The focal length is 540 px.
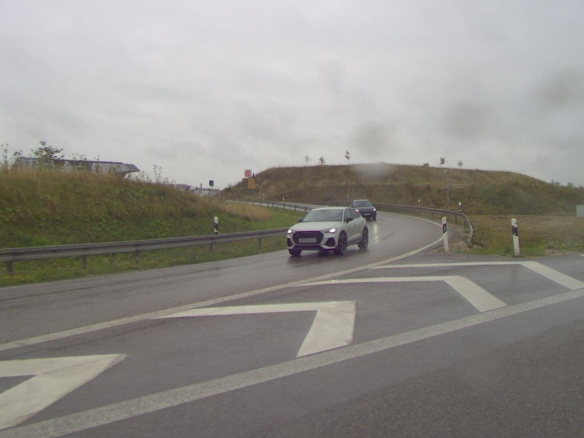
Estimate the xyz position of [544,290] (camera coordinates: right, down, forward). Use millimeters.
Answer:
(4161, 1129, 9364)

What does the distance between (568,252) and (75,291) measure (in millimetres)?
13320

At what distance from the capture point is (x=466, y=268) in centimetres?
1193

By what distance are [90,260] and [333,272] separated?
31.0 ft

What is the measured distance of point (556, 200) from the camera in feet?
215

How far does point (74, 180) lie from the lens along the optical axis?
22282 mm

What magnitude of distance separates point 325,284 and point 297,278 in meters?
1.29

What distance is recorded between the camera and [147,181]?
27.5 meters

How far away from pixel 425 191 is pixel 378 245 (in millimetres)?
37744

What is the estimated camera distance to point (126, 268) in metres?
14.9

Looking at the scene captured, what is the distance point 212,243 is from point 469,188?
132 ft

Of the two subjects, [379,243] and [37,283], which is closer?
[37,283]

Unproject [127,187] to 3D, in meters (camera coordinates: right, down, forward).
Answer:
(-7.73, -1.43, 24.62)

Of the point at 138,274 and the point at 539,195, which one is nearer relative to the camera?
the point at 138,274

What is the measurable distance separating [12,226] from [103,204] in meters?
4.75

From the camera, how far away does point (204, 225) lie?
26.2 metres

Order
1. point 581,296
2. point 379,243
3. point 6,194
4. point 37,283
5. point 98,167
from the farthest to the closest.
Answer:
point 98,167, point 379,243, point 6,194, point 37,283, point 581,296

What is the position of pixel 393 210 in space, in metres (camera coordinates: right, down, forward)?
(10.30, -0.92, 56.27)

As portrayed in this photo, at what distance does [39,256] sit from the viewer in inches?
521

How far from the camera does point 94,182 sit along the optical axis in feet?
76.1

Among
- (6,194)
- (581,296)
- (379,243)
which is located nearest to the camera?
(581,296)

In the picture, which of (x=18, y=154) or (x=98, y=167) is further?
(x=98, y=167)

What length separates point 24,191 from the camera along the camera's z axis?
746 inches
